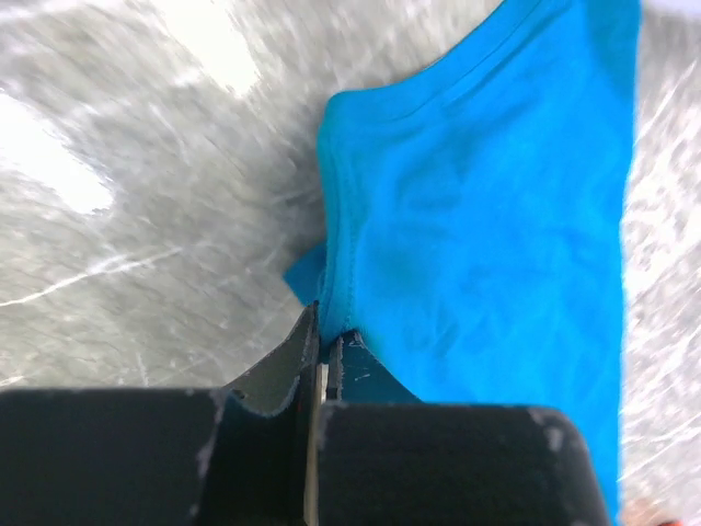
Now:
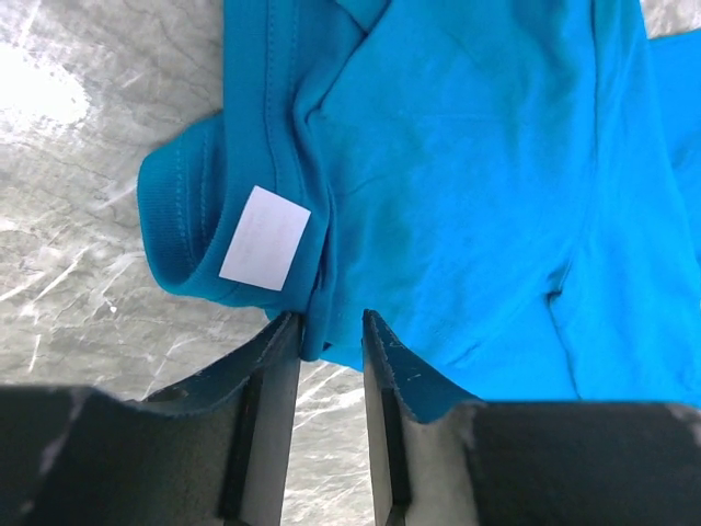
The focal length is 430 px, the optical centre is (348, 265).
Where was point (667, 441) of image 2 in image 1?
on the gripper
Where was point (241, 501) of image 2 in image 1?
on the gripper
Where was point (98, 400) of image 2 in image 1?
on the gripper
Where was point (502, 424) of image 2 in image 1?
on the gripper
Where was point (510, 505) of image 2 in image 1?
on the gripper
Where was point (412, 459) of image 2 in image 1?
on the gripper
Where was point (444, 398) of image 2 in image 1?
on the gripper
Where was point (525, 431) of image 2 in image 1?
on the gripper
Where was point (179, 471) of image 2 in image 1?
on the gripper
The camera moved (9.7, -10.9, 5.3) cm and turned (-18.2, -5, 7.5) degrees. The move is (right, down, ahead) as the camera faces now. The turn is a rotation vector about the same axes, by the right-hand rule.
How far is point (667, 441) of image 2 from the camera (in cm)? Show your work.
Same point in image 1: it moves with the camera, so can't triangulate
Depth ≈ 3.1 cm
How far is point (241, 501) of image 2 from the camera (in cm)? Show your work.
Same point in image 1: it moves with the camera, so can't triangulate
Depth ≈ 7.1 cm
